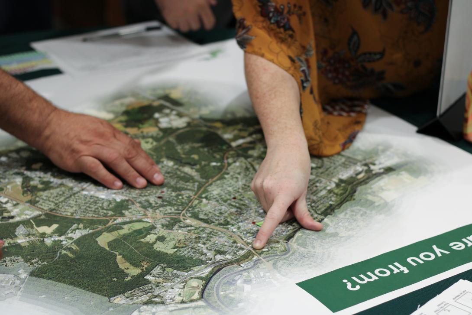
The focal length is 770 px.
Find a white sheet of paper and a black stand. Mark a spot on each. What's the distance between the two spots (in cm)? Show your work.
White sheet of paper: pixel (119, 49), depth ≈ 134.8 cm
Black stand: pixel (447, 122), depth ≈ 100.4 cm
Offset in the image plane ≈ 50.2 cm
Depth offset = 134.8 − 100.4 = 34.4 cm
Straight-line distance = √(offset in the image plane² + depth offset²) = √(50.2² + 34.4²) = 60.9 cm
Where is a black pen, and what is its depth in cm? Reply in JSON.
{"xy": [121, 32], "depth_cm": 140.8}
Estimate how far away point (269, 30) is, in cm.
99.3
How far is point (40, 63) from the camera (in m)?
1.28
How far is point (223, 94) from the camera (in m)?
1.18
